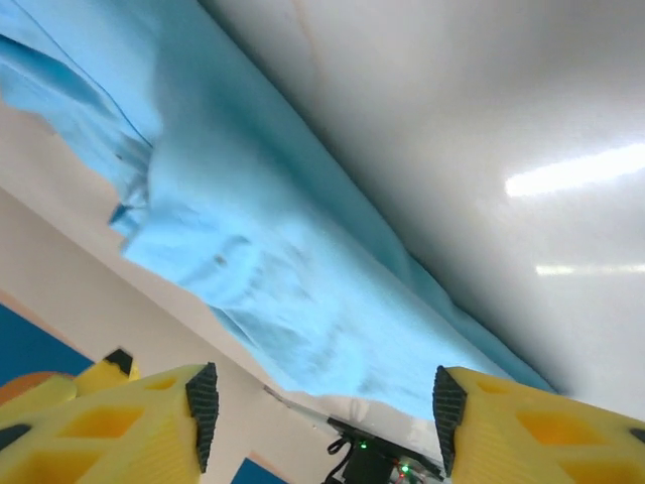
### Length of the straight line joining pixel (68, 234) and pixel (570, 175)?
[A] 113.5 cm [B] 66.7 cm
[B]

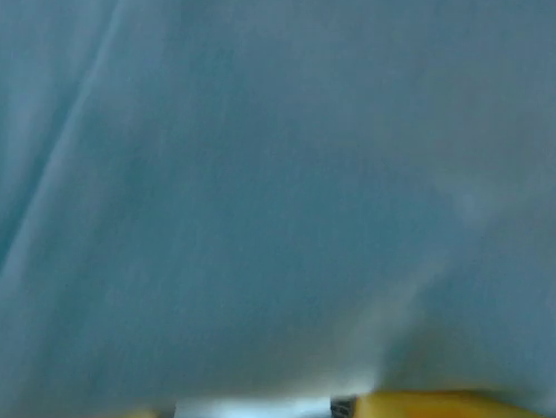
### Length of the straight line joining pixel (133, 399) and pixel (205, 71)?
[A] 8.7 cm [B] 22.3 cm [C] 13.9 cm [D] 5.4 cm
[D]

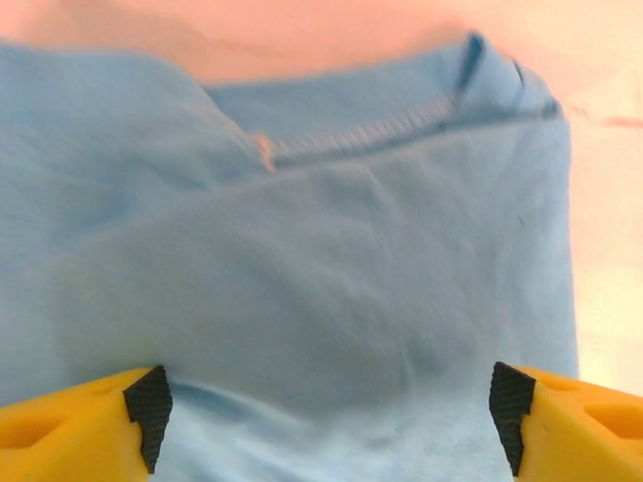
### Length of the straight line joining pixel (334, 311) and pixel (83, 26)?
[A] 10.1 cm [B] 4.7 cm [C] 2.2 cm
[A]

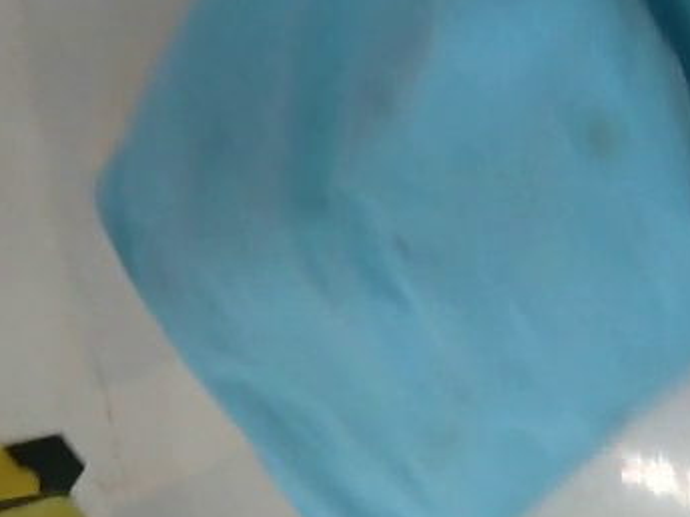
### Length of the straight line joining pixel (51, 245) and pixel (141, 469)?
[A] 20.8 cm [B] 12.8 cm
[B]

